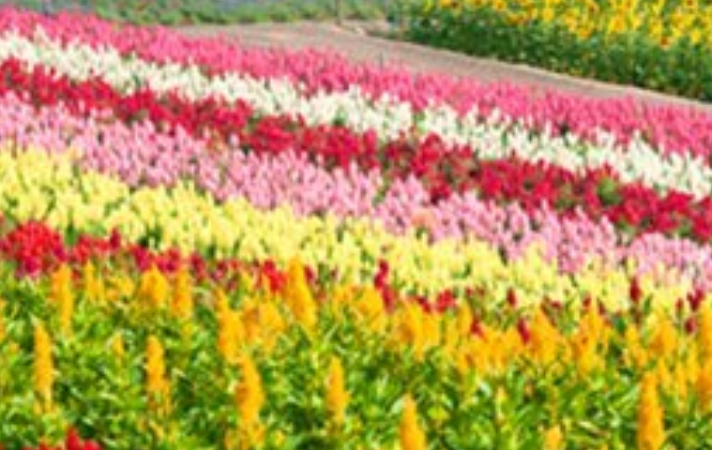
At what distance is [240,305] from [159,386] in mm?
1557

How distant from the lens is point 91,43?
20.4 metres

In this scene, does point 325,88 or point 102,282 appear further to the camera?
point 325,88

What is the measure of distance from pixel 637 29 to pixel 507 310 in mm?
18873

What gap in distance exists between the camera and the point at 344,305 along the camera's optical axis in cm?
767

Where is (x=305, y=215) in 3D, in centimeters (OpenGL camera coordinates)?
(-32, 6, -1257)

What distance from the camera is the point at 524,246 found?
11.4m

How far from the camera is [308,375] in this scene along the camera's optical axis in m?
6.71

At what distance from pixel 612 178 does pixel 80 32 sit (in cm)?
840

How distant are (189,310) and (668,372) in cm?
174

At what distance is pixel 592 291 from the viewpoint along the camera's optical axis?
9521 mm

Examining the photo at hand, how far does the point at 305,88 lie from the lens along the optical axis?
18152 millimetres

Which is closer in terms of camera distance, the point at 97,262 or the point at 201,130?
the point at 97,262

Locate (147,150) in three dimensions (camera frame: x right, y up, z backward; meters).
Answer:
(-1.46, 0.53, -14.11)

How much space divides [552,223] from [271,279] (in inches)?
140

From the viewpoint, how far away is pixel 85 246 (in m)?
9.80

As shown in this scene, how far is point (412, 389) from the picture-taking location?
22.5ft

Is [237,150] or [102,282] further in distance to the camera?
[237,150]

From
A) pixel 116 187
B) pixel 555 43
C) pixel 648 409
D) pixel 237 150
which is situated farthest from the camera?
pixel 555 43

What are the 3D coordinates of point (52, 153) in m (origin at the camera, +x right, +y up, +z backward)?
(-2.12, 0.50, -14.05)

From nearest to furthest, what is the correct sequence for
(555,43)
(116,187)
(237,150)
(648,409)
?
(648,409) < (116,187) < (237,150) < (555,43)

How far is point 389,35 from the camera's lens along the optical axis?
98.1 ft

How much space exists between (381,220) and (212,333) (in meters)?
5.08
